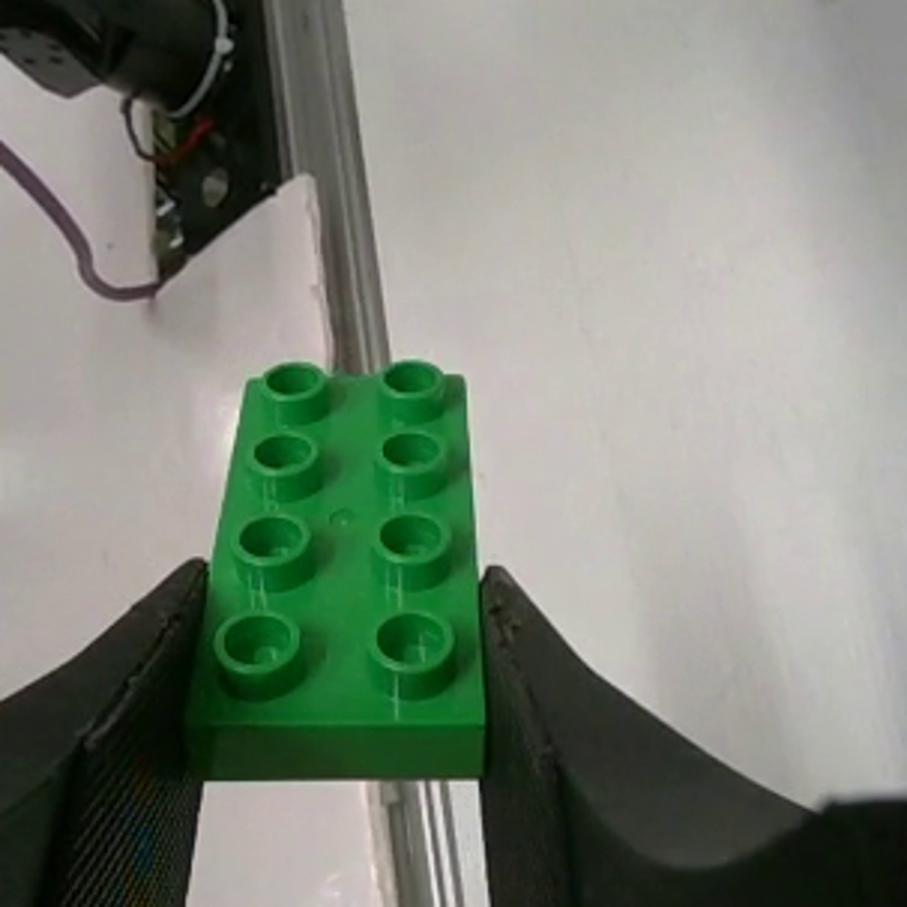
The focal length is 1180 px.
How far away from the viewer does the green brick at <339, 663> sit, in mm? 126 mm
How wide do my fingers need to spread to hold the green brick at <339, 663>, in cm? 3.1 cm
